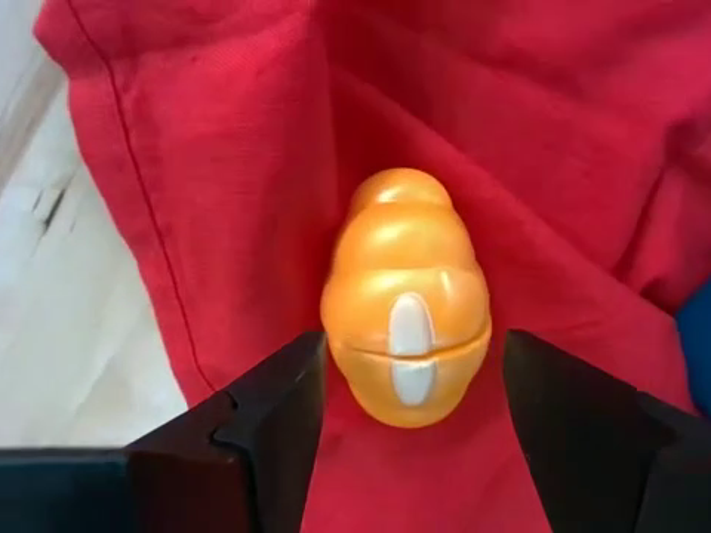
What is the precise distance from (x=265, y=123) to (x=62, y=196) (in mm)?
68

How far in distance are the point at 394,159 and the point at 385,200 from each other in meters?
0.013

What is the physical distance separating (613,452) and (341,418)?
3.71 inches

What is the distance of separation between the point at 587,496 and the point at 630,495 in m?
0.012

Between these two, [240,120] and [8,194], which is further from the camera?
[8,194]

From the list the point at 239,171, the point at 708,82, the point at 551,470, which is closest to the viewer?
the point at 551,470

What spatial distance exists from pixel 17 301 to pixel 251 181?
8.4 centimetres

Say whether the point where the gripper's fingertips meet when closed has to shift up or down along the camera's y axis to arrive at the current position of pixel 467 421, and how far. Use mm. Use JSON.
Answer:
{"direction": "down", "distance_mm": 30}

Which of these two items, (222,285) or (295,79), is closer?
(295,79)

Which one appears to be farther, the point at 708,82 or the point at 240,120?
the point at 708,82

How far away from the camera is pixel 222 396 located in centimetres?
7.3

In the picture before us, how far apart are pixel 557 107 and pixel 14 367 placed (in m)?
0.171

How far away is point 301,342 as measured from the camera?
97 millimetres

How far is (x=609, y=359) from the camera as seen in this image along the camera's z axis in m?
0.134

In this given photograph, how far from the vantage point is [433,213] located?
0.109 metres

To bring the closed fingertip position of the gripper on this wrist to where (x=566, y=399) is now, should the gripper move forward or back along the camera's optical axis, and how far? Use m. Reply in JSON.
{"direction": "back", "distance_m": 0.034}

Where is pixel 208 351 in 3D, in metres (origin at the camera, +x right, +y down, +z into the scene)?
(-0.040, 0.023, 0.132)

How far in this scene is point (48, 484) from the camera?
0.036 metres

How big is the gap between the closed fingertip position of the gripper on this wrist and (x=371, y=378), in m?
0.014

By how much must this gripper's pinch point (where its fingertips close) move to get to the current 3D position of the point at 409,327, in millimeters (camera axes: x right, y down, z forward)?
(-4, -7, -4)

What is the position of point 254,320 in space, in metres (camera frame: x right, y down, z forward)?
(-0.025, 0.013, 0.121)

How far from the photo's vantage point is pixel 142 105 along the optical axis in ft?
0.360

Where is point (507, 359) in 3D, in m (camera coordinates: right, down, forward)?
(0.033, 0.020, 0.102)

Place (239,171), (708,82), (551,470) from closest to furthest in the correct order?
(551,470), (239,171), (708,82)

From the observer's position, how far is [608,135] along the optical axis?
0.416ft

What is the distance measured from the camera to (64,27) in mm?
104

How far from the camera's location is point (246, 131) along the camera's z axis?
9.9cm
